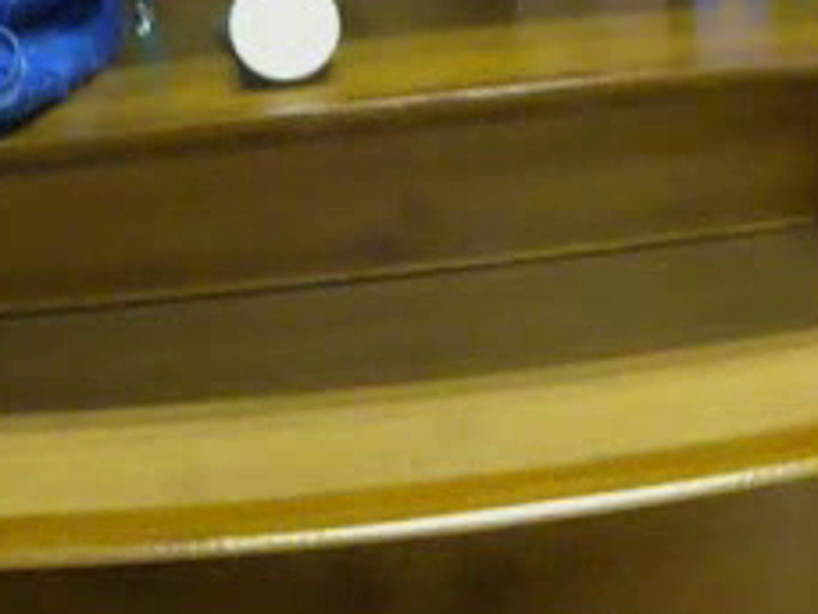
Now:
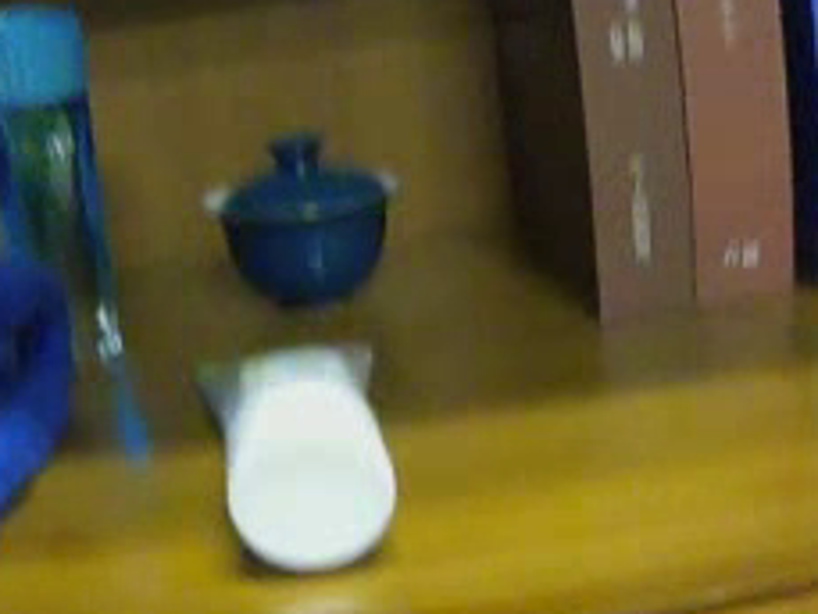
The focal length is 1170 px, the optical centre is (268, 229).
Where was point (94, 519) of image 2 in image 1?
[138, 85]
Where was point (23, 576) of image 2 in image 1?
[92, 105]
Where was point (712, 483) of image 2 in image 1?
[560, 51]
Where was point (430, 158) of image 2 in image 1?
out of view
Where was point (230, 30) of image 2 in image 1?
out of view
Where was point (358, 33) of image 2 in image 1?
out of view
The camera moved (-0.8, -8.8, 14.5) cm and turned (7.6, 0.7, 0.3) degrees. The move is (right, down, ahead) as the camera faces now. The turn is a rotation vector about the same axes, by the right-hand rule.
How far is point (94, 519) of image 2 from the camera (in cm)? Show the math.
In image 1: (138, 85)
Lens distortion: too large to triangulate
Estimated depth ≈ 28.5 cm
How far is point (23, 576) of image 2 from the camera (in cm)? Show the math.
In image 1: (92, 105)
Lens distortion: too large to triangulate
Estimated depth ≈ 25.8 cm
